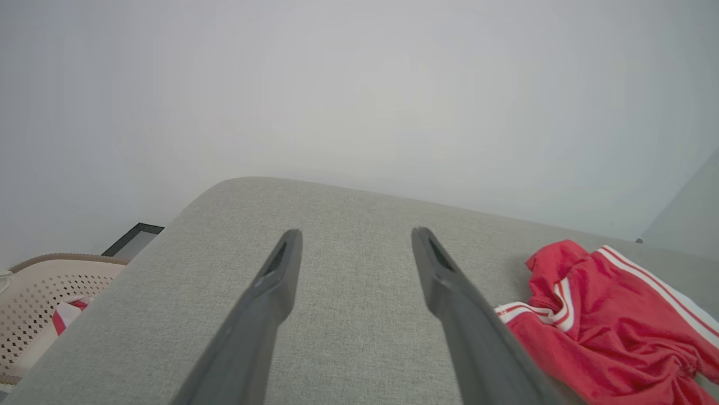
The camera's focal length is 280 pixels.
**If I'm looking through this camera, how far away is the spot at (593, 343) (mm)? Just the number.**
227

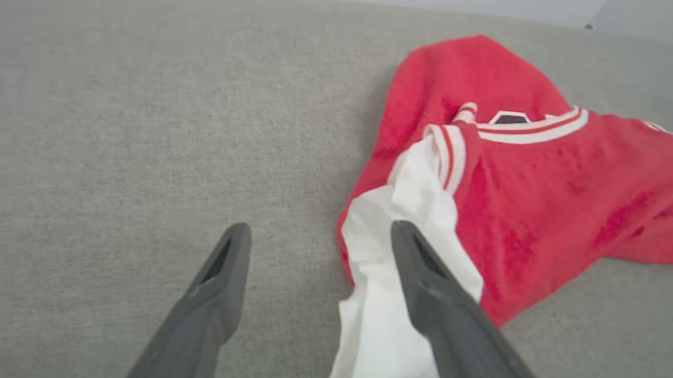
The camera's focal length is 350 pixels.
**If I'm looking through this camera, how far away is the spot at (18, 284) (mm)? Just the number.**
169

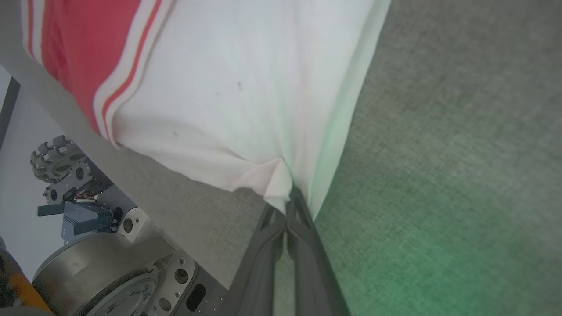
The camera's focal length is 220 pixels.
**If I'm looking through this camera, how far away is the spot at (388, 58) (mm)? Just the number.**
69

